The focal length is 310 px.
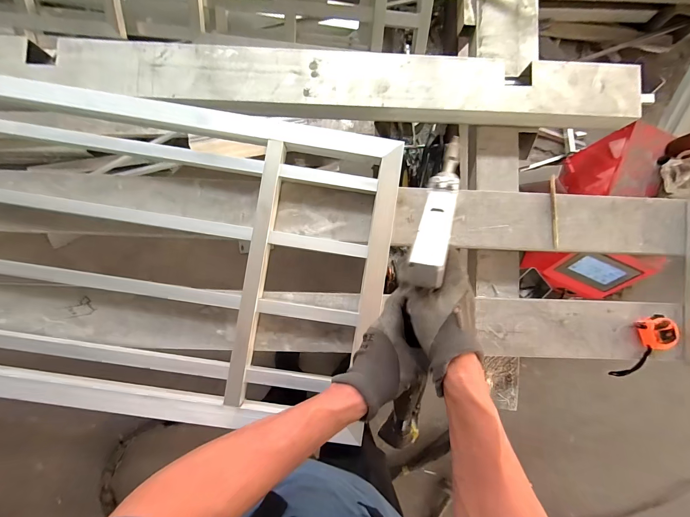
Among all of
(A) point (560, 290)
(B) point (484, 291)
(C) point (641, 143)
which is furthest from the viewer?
(A) point (560, 290)

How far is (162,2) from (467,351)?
110.6 cm

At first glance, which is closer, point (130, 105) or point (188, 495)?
point (188, 495)

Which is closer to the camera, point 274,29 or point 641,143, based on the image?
point 274,29

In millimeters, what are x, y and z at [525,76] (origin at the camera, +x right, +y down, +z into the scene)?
(408, -409, 707)

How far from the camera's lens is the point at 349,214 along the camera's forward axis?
65.4 centimetres

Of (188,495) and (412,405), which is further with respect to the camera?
(412,405)

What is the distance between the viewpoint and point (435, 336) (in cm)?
30.8

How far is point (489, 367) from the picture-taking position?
0.69 meters

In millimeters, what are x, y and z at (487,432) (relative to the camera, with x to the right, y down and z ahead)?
(132, 161, 281)

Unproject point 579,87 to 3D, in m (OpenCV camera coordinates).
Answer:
(0.519, -0.377, 0.688)

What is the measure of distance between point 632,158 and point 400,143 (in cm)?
94.5

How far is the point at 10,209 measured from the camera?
65.7cm

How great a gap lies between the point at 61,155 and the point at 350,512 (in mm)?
1679

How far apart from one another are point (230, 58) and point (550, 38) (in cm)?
147.7

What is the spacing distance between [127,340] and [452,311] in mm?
643

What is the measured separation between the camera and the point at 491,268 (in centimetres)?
70.8

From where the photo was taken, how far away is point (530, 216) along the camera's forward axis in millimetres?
672

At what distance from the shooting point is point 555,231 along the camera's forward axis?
2.162 feet

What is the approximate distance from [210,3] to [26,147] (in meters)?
1.08

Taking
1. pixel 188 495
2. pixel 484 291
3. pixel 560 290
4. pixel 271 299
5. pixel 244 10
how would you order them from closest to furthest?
1. pixel 188 495
2. pixel 271 299
3. pixel 484 291
4. pixel 244 10
5. pixel 560 290

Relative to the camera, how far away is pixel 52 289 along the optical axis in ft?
2.07

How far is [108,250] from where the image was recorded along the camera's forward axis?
1233mm
